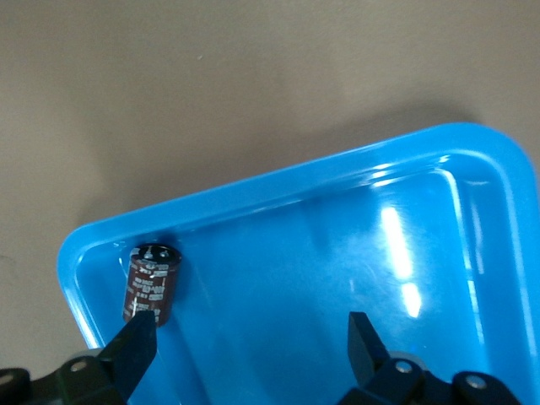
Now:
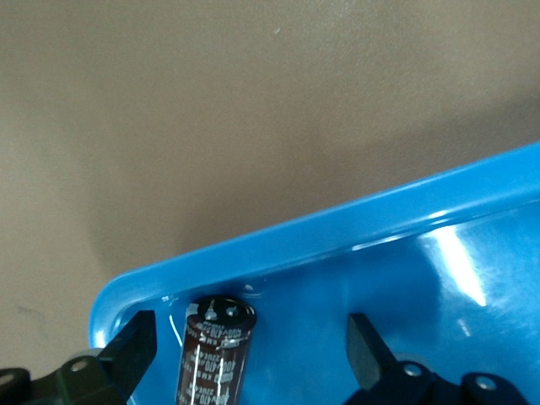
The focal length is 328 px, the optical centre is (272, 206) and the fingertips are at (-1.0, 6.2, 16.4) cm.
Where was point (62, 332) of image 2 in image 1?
[32, 274]
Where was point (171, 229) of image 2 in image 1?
[122, 194]
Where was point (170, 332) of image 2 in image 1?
[120, 269]
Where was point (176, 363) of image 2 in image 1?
[123, 288]
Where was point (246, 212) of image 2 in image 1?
[178, 184]
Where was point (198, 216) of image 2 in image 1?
[142, 186]
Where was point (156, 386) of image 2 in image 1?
[108, 304]
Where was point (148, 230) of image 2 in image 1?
[104, 195]
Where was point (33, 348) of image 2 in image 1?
[5, 287]
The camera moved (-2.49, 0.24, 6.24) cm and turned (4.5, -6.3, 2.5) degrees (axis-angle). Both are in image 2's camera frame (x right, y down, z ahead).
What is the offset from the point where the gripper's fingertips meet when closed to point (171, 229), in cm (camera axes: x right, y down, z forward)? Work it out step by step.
Match in image 1: (122, 194)
Lens distortion: small
With the camera's turn undone = (122, 194) rotated by (-4.5, 6.3, -2.5) degrees = (164, 225)
Disparity in x = 164 − 171 = -7 px, too small to triangulate
Estimated depth ≈ 15.8 cm
Right of the camera = (x − centre x) × depth ÷ focal length = (171 − 272) × 15.8 ÷ 328 = -4.9 cm
Down from the camera = (y − centre y) × depth ÷ focal length = (229 − 206) × 15.8 ÷ 328 = 1.1 cm
Offset = (right, down, depth) − fingertips = (-4.9, 1.1, 15.8) − (-1.0, 6.2, 16.4) = (-3.9, -5.1, -0.6) cm
If I closed now, would that point be between the fingertips? no
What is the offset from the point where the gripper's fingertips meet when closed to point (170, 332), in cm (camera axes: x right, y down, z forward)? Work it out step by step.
Match in image 1: (120, 269)
Lens distortion: small
With the camera's turn undone = (120, 269) rotated by (-4.5, 6.3, -2.5) degrees = (163, 299)
Disparity in y = 299 − 332 = -33 px
Pixels from centre = 299 − 206 = 93 px
Depth = (focal length × move down − pixels from centre × move ahead) ÷ disparity = (328 × 0.24 − 93 × 6.24) ÷ (-33) = (78.72 − 580.32) ÷ (-33) = -501.6 ÷ (-33) = 15.2 cm
Right of the camera = (x − centre x) × depth ÷ focal length = (170 − 272) × 15.2 ÷ 328 = -4.7 cm
Down from the camera = (y − centre y) × depth ÷ focal length = (332 − 206) × 15.2 ÷ 328 = 5.8 cm
Offset = (right, down, depth) − fingertips = (-4.7, 5.8, 15.2) − (-1.0, 6.2, 16.4) = (-3.7, -0.4, -1.2) cm
If I closed now, would that point be between the fingertips? maybe
